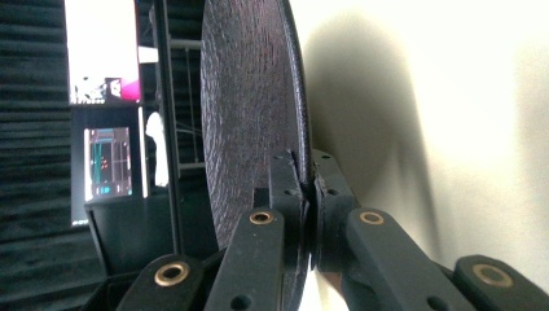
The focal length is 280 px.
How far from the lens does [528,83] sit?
0.096m

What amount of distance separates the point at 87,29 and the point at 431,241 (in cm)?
199.5

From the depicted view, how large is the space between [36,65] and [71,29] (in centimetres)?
32.7

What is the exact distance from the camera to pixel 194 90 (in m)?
1.896

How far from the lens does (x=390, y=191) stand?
0.158 metres

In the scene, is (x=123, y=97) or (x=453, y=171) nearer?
(x=453, y=171)

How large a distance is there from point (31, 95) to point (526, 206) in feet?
7.093

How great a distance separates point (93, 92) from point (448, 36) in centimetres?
180.6

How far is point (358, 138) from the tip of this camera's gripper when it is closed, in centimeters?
8.1

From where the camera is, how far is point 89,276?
161.1 centimetres

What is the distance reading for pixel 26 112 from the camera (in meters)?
1.598

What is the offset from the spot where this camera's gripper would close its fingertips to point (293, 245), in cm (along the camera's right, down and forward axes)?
(-0.4, 1.8, -3.5)

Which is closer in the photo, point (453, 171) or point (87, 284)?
point (453, 171)

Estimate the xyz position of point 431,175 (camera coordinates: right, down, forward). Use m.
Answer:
(0.075, 0.009, 0.133)

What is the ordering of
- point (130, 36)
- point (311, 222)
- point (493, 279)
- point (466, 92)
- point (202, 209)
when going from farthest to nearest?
point (130, 36), point (202, 209), point (466, 92), point (311, 222), point (493, 279)

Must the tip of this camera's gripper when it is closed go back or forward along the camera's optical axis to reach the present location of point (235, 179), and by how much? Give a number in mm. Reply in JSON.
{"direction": "forward", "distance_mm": 64}

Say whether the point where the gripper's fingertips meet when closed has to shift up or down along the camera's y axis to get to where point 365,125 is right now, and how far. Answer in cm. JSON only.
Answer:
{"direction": "up", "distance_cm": 2.6}

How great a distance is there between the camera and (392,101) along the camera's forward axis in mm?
151

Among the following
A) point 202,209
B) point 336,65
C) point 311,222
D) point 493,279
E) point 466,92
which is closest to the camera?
point 493,279

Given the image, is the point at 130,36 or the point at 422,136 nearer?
the point at 422,136

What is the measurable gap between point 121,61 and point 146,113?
0.345 m

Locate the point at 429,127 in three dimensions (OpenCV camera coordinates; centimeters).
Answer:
(7.3, -1.3, 13.2)

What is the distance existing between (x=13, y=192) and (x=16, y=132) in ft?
1.094

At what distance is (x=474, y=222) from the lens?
0.117 m

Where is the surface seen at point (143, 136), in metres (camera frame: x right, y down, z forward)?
(-0.724, -0.105, 1.544)

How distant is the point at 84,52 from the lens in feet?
5.122

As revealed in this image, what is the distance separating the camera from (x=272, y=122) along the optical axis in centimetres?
11.5
